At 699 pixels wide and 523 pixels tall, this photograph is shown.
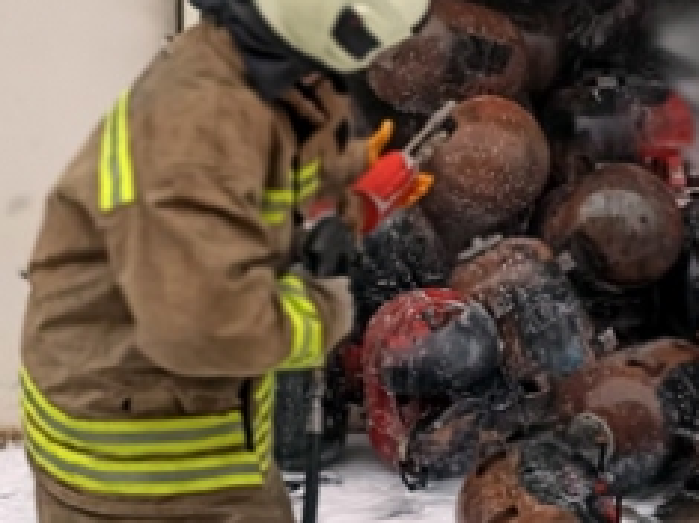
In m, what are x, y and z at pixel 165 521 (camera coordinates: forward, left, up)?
(3.07, 0.35, -0.50)

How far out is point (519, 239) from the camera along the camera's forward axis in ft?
18.5

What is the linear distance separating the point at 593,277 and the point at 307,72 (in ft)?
9.63

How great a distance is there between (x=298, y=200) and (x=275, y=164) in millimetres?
133

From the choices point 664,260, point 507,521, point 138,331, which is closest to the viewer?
point 138,331

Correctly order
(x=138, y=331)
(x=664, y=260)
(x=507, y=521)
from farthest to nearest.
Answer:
(x=664, y=260) → (x=507, y=521) → (x=138, y=331)

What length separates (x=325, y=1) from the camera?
2.86 meters

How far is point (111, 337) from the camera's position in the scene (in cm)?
302

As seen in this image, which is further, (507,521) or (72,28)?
(72,28)

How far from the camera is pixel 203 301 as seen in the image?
8.92ft

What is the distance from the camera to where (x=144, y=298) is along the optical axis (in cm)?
275

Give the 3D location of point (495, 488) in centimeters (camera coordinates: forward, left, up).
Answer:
(410, -38, -60)

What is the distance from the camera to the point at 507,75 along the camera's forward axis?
252 inches

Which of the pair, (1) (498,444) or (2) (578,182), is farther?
(2) (578,182)

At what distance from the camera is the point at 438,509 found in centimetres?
502

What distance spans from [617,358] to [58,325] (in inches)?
102

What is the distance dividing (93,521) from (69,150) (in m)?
3.05

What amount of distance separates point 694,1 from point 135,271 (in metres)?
5.64

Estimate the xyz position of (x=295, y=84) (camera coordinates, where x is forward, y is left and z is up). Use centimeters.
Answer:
(298, 10, 33)

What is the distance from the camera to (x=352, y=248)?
2.96m

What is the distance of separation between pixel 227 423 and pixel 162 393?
150 mm

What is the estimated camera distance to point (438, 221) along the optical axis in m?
5.88

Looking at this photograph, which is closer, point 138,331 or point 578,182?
point 138,331
